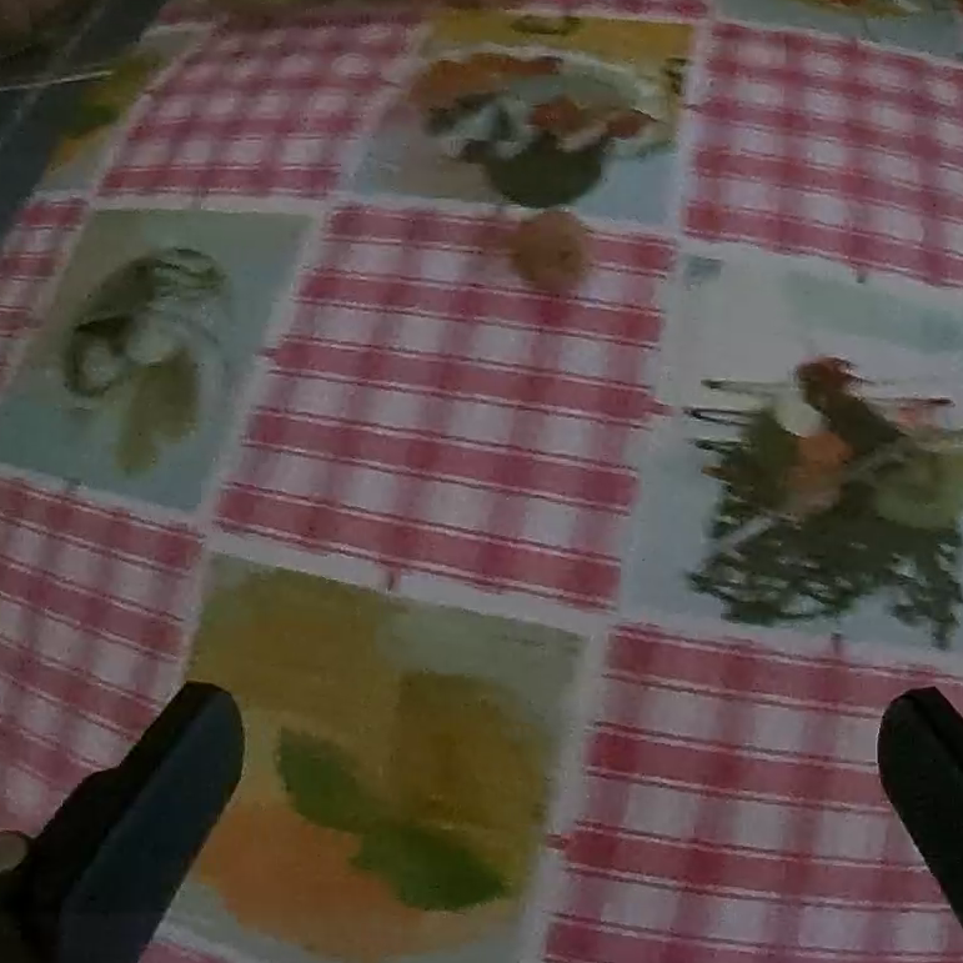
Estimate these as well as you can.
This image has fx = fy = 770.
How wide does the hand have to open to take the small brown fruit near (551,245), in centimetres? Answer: 2.8 centimetres
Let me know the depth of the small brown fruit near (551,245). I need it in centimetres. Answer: 24.1 centimetres
